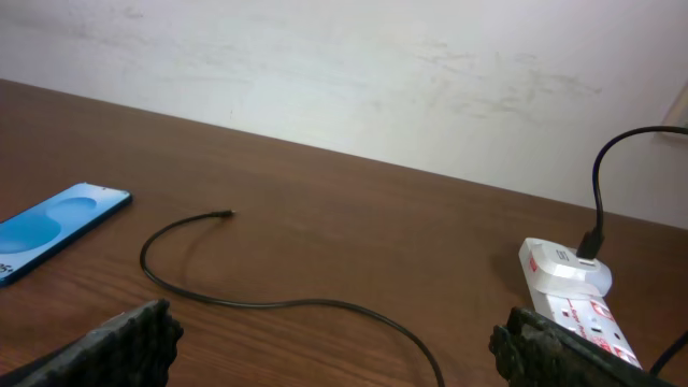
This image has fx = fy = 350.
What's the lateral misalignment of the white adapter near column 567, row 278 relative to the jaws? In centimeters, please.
right: 21.0
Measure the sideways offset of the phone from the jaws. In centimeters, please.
left: 30.1
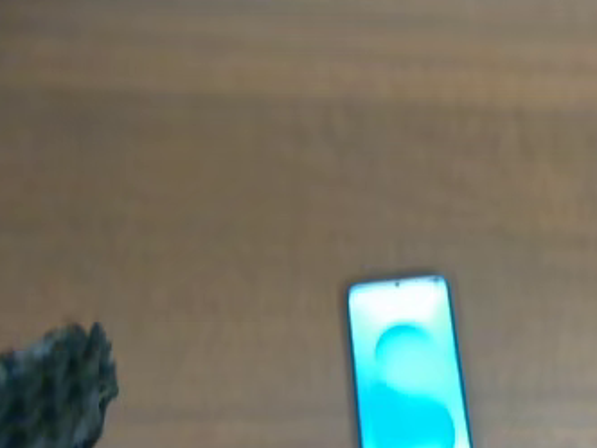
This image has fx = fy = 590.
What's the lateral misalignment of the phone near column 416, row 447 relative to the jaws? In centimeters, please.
right: 1.9
